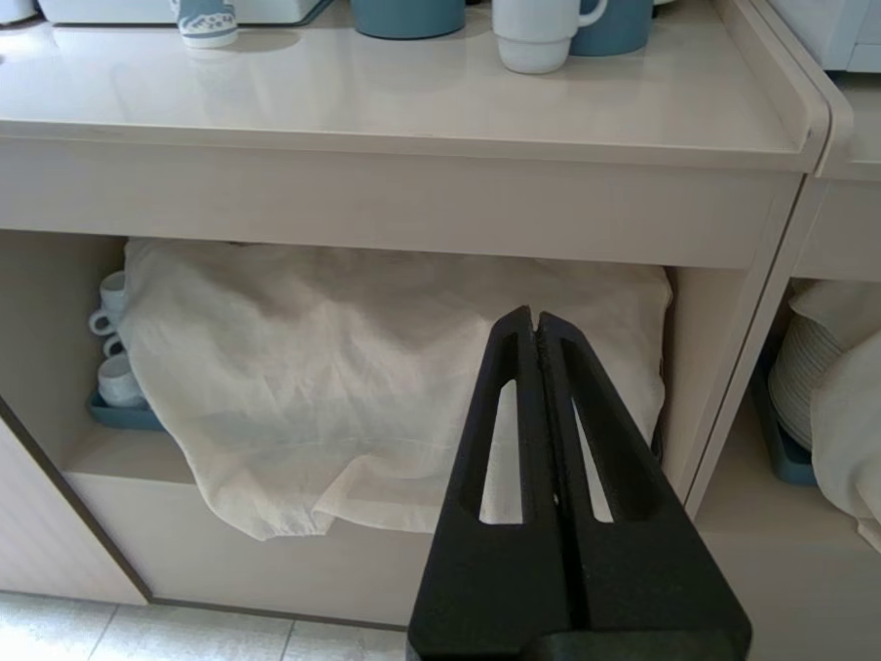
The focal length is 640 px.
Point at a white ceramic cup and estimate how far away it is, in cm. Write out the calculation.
Position in the image: (117, 381)
Opposite edges: (107, 359), (126, 407)
Span in pixels = √((126 − 107)² + (407 − 359)²) = 52 px
Physical span ≈ 7.2 cm
Distance from the camera = focal length × physical span ÷ span in pixels = 640 × 7.2 ÷ 52 = 88.6 cm
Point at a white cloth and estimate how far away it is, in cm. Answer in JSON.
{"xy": [304, 344], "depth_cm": 78.7}
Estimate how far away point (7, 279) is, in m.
0.748
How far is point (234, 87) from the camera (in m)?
0.540
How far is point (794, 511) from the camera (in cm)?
79.6
